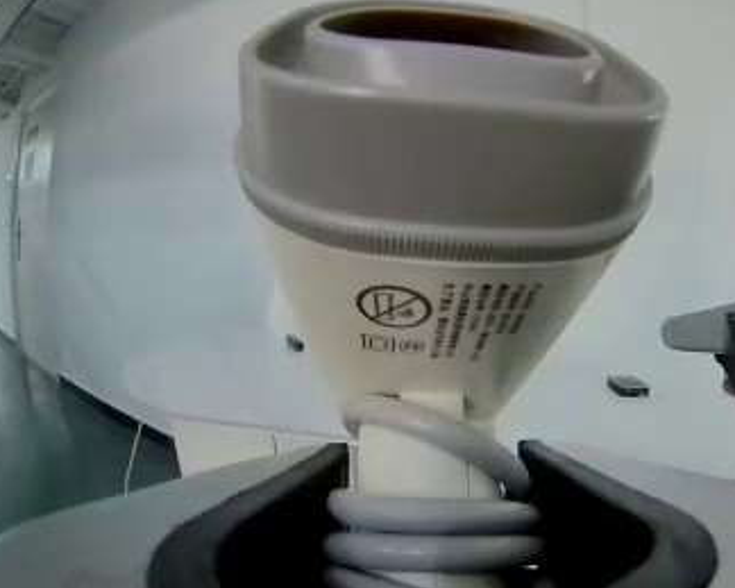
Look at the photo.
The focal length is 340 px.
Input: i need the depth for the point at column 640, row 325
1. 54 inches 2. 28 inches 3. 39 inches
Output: 2
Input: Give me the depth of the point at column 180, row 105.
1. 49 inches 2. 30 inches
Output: 1
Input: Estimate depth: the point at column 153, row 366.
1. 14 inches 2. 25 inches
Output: 2
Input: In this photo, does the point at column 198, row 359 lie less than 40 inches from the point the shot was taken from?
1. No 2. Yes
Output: 2
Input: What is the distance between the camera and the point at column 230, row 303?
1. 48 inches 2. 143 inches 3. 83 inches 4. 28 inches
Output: 1
